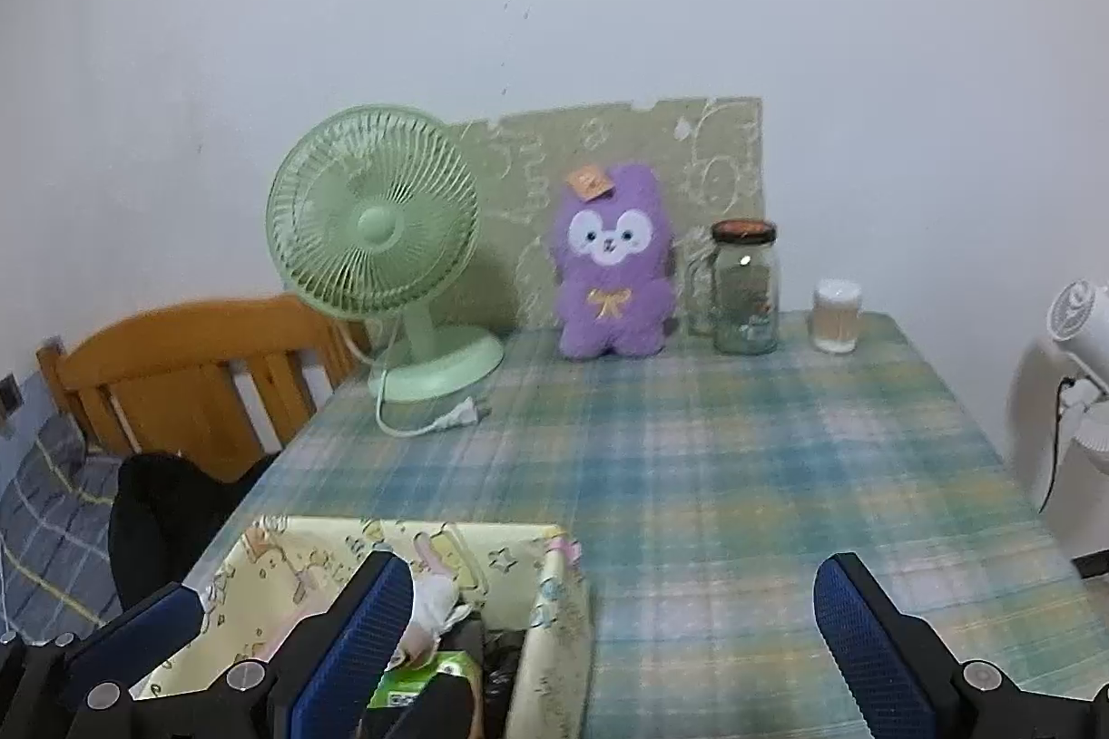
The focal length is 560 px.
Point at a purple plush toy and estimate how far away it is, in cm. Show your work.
Position in the image: (613, 239)
Endpoints: (555, 263), (667, 258)
Apparent size = √((667 - 555)² + (263 - 258)²) = 112 px
Actual size ≈ 12.5 cm
Distance = focal length × actual size / apparent size = 560 × 12.5 / 112 = 62.5 cm
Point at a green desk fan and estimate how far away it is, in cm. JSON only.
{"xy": [371, 199], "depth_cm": 45.3}
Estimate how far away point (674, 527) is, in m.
0.39
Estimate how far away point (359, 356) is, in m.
0.68
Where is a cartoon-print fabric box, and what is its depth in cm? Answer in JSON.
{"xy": [517, 575], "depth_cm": 27.4}
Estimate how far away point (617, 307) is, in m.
0.60
